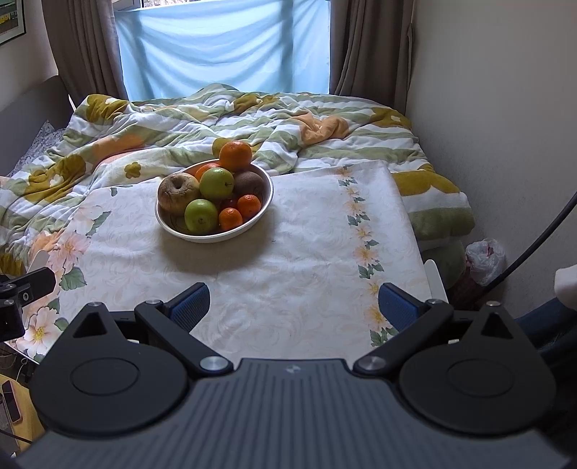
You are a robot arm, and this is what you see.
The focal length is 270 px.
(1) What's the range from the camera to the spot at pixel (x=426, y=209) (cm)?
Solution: roughly 58.0 centimetres
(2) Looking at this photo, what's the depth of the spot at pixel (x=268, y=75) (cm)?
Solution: roughly 141.2 centimetres
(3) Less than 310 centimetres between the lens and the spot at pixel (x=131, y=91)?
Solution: yes
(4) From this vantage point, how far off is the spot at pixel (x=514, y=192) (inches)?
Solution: roughly 22.7 inches
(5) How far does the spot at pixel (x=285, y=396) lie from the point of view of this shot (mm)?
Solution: roughly 47 millimetres
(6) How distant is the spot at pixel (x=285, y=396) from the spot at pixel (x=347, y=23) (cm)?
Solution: roughly 149.4 centimetres
